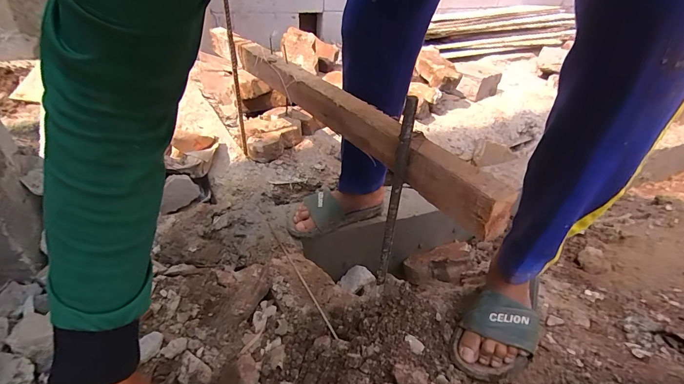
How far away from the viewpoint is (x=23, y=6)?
1.413 metres

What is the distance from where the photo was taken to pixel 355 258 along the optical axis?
36.56 inches

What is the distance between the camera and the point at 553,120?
408mm

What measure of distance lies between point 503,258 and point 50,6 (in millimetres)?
572

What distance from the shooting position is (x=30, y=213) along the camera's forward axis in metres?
0.614

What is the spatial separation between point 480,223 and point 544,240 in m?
0.129

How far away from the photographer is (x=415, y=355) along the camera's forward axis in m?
0.495

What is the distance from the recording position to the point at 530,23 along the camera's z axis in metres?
1.899

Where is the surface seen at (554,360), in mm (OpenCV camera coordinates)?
(333, 264, 530)

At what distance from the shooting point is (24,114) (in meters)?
1.184

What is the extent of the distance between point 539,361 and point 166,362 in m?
0.570

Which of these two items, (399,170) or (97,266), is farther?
(399,170)

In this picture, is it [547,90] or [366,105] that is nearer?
[366,105]

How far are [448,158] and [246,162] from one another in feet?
2.401

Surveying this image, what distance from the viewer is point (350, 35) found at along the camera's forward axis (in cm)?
56.8

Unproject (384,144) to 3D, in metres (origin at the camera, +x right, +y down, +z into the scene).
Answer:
(0.061, -0.069, 0.487)

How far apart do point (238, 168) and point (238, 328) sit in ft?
1.727

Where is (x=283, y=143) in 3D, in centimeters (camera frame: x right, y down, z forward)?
(-18.4, -15.2, 105.8)

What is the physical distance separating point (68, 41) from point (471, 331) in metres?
0.593

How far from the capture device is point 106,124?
243 millimetres

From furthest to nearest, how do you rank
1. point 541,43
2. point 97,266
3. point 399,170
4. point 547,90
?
point 541,43
point 547,90
point 399,170
point 97,266

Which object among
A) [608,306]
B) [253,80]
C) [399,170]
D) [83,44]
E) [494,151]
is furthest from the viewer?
[494,151]
